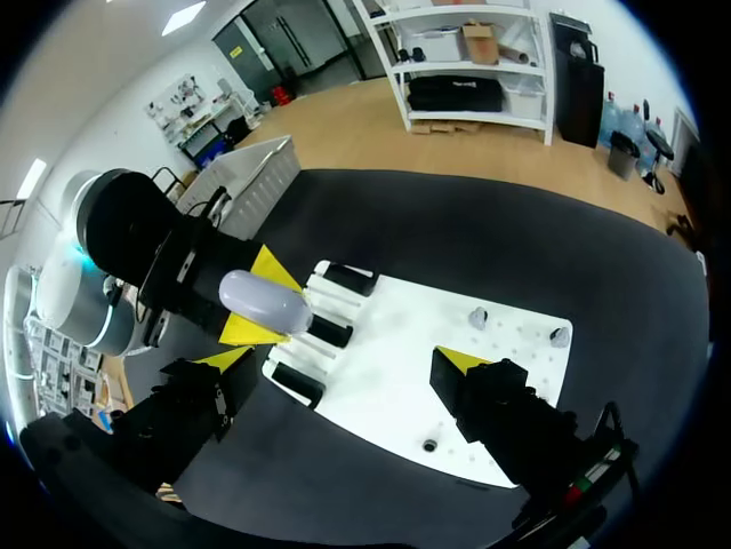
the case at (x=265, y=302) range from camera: 4.4 in
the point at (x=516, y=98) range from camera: 40.7 in
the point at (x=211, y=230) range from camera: 6.6 in
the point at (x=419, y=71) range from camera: 58.3 in
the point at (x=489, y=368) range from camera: 2.7 in
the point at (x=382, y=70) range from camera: 107.1 in
